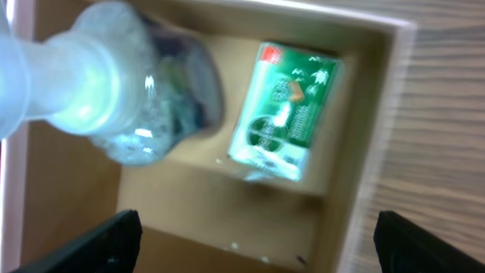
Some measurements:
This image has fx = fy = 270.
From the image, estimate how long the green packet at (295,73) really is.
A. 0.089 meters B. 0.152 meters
A
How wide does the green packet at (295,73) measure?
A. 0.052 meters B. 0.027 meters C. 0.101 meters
A
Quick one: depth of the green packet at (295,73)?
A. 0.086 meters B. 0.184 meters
B
